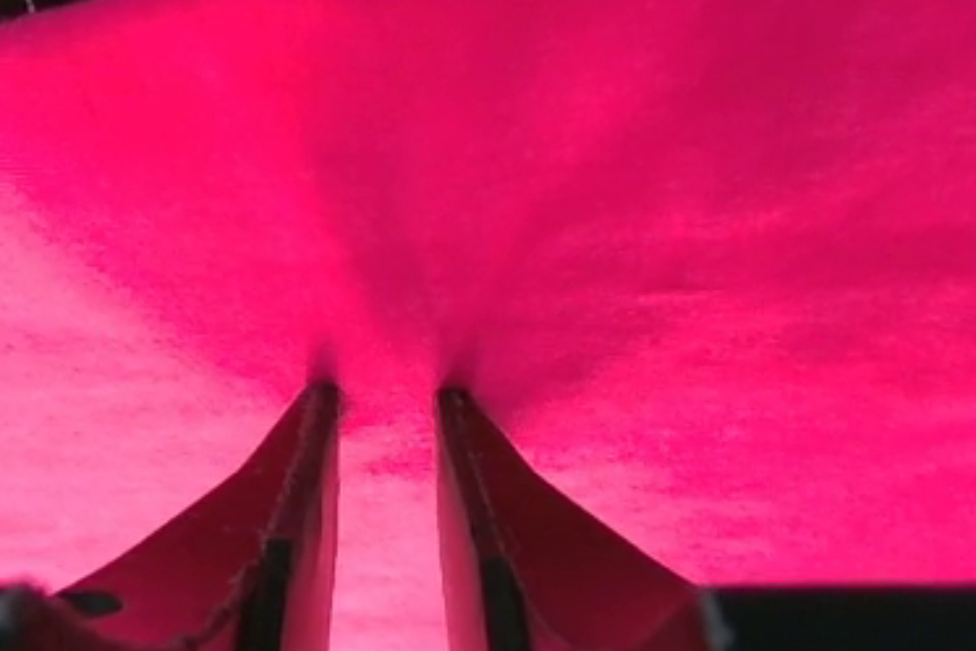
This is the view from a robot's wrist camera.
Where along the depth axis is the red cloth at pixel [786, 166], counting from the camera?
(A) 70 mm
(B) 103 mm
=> B
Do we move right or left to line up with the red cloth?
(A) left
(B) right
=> B
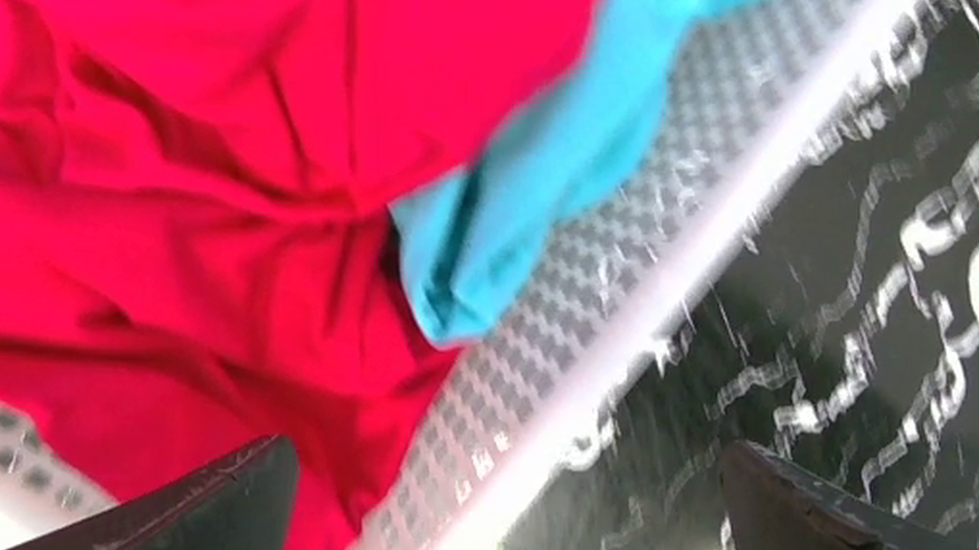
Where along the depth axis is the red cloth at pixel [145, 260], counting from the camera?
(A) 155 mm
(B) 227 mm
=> B
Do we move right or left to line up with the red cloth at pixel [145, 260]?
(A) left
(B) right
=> A
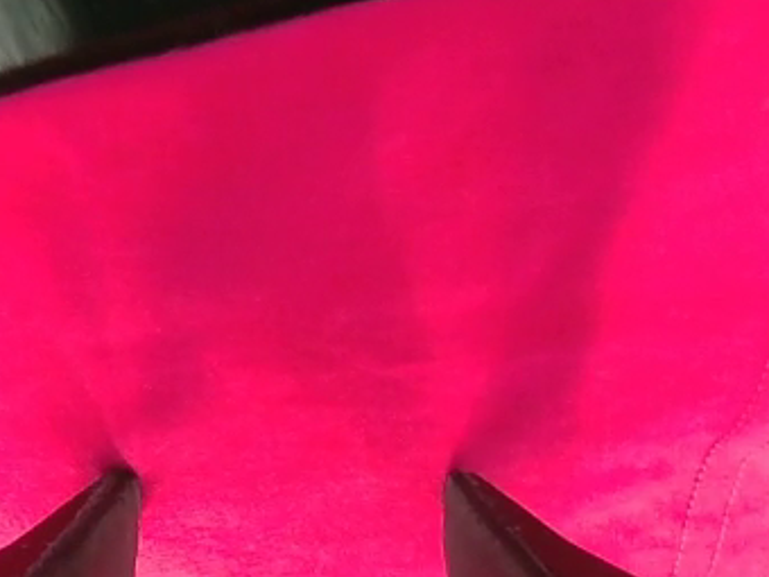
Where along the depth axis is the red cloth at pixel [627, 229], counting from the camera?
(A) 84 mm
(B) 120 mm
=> B
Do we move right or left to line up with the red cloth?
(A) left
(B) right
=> B
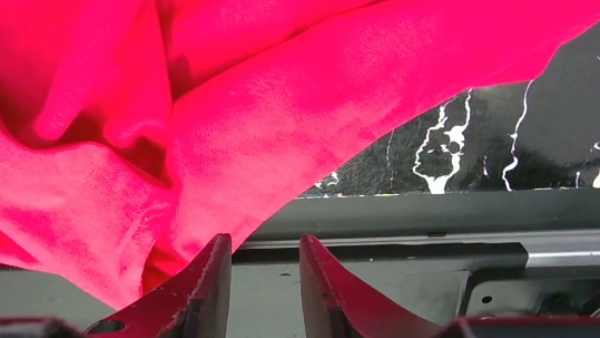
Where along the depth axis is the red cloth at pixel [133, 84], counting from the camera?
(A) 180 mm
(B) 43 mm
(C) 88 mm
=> A
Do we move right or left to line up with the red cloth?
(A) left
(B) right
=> A
